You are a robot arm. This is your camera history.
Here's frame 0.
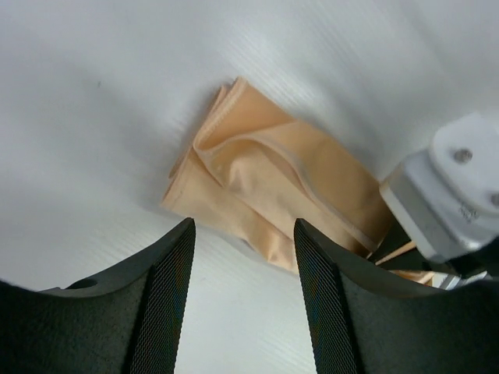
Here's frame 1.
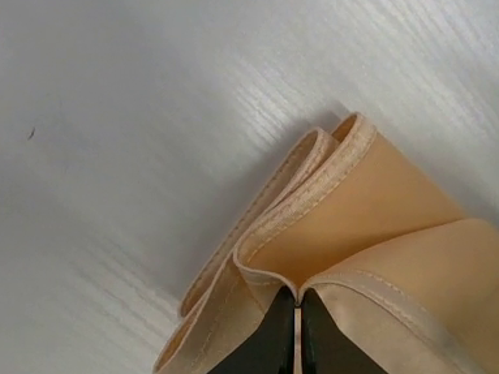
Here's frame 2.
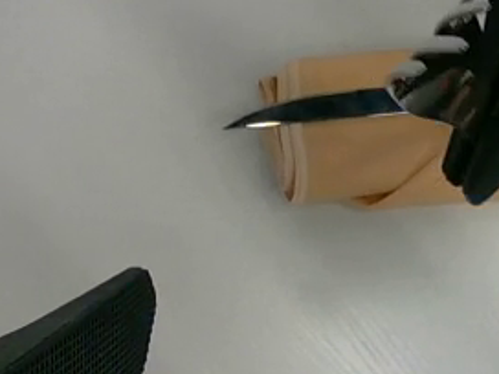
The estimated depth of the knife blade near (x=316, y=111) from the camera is 44 cm.
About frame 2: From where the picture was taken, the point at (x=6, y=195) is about 44 cm away.
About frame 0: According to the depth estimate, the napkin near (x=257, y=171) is 21 cm from the camera.
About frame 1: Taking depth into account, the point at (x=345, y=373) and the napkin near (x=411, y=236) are 9 cm apart.
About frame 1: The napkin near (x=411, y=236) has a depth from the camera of 16 cm.
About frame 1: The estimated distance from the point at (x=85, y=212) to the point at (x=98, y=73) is 4 cm.
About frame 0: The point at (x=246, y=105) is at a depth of 21 cm.
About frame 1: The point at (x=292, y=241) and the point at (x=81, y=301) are 7 cm apart.
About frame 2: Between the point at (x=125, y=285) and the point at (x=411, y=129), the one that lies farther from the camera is the point at (x=411, y=129).
